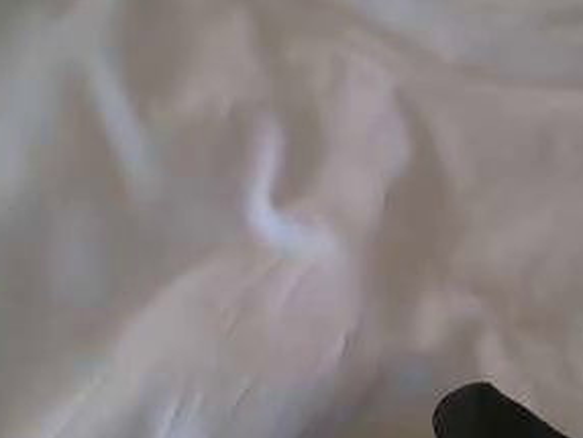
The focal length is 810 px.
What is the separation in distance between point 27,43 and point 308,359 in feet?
0.414

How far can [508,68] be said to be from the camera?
1.284 feet

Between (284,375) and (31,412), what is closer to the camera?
(31,412)

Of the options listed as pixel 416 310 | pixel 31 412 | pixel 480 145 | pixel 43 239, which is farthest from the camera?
pixel 480 145

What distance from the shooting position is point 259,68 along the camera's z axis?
316 mm

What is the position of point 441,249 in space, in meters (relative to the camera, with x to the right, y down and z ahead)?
(0.057, 0.012, 0.305)

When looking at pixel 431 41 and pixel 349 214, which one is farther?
pixel 431 41

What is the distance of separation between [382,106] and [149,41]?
0.099 m

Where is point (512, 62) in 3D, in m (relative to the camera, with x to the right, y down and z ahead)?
(0.110, -0.078, 0.396)

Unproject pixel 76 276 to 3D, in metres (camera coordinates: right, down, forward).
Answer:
(-0.058, 0.016, 0.230)

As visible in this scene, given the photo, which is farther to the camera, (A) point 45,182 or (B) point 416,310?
(B) point 416,310

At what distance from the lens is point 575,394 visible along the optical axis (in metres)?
0.295

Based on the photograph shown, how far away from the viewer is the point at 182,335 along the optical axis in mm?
233

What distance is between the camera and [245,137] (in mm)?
287

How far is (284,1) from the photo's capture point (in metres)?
0.357

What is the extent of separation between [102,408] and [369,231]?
11.2 cm

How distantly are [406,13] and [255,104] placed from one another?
0.410 ft

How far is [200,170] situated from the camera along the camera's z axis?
0.883ft

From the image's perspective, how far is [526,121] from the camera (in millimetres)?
375

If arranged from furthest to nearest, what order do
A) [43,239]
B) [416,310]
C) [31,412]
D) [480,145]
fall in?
[480,145]
[416,310]
[43,239]
[31,412]

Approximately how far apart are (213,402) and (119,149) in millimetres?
84

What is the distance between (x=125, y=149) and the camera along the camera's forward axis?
25.6cm

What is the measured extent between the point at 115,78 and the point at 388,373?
127 mm
